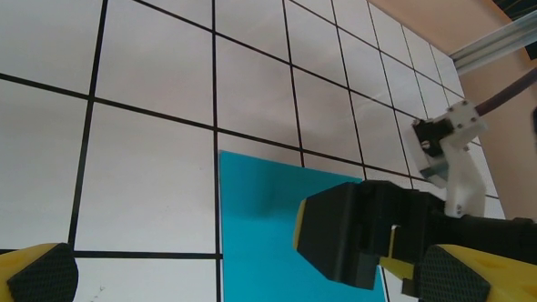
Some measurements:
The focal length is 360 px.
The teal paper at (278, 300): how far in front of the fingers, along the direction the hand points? Only counting the approach direction, the teal paper at (278, 300) is forward of the fingertip plane by 12.0 cm.
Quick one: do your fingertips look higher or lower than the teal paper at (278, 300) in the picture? In the picture, the fingertips appear higher than the teal paper at (278, 300).
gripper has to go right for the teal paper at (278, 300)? yep
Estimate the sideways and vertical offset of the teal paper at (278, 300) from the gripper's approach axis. To center the teal paper at (278, 300) on the tool axis, the gripper moves 2.5 cm right and 16.8 cm down.
